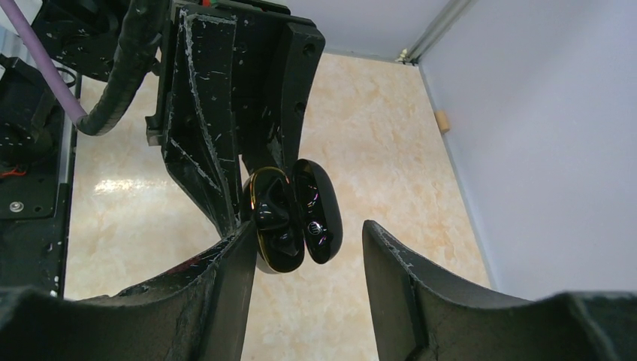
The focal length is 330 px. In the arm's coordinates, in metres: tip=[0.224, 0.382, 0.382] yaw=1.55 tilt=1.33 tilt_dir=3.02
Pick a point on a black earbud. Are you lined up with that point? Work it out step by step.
Black earbud: at (291, 207)
Going straight down, the gripper lands at: (308, 228)
Error right in the image: about -0.007 m
Error up in the image: about 0.012 m
Image right, in the arm's axes = (cos(yaw), sin(yaw)) = (cos(1.55), sin(1.55)) = (0.021, 1.000)
Image up, in the arm's axes = (-sin(yaw), cos(yaw)) = (-1.000, 0.021)
Move = error right * image right + error up * image up = -0.007 * (0.021, 1.000) + 0.012 * (-1.000, 0.021) = (-0.012, -0.007) m
New position = tip + move = (0.224, 0.382) + (-0.012, -0.007) = (0.212, 0.375) m
Length of the move = sqrt((-0.012)^2 + (-0.007)^2) = 0.014 m
Lined up (within 0.02 m)? 0.014 < 0.02, so yes
